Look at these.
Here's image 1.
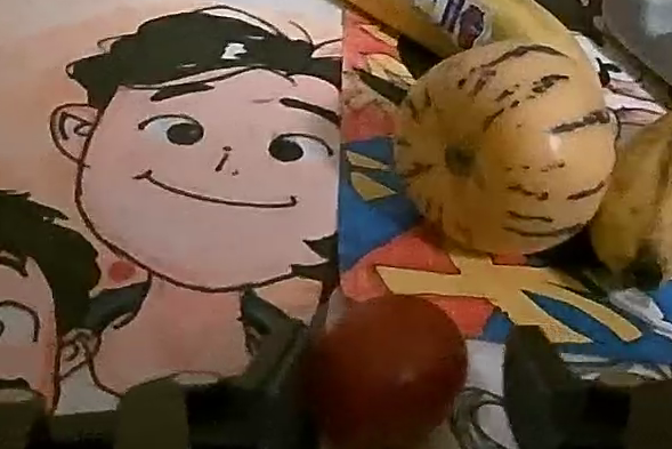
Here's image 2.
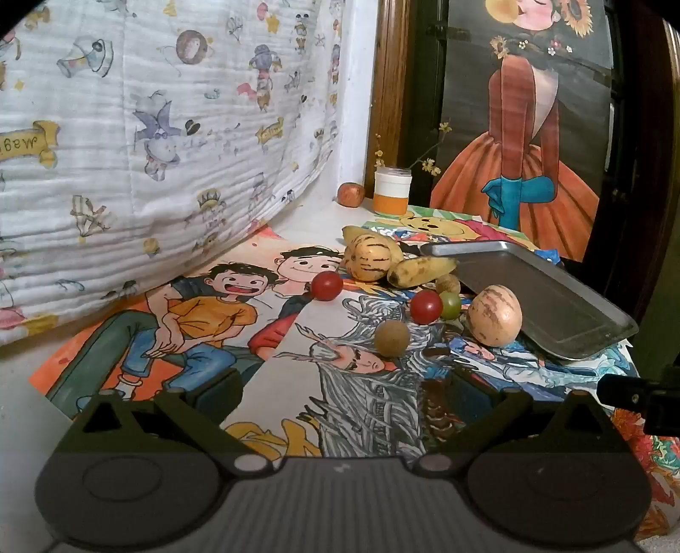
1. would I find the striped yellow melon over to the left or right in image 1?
Right.
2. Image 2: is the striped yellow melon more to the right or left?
Right.
